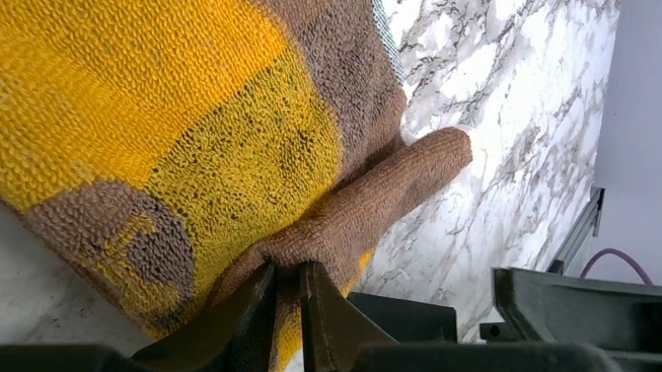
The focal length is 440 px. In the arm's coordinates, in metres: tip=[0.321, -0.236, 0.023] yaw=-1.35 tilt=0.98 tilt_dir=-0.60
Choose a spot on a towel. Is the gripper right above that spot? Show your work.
Towel: at (165, 102)
Spot straight below the gripper: (258, 259)
Offset right in the image ≈ -0.043 m
Offset up in the image ≈ 0.056 m
Image right, in the arm's axes = (cos(yaw), sin(yaw)) = (cos(-1.35), sin(-1.35)) = (0.219, -0.976)
Image up, in the arm's axes = (-sin(yaw), cos(yaw)) = (0.976, 0.219)
Move = offset right × image right + offset up × image up = -0.043 × (0.219, -0.976) + 0.056 × (0.976, 0.219) = (0.045, 0.054) m
Target = tip + move = (0.321, -0.236) + (0.045, 0.054) = (0.366, -0.182) m
Distance to move = √(0.045² + 0.054²) = 0.070 m
Lined up (within 0.02 m)? 0.070 ≥ 0.02, so no
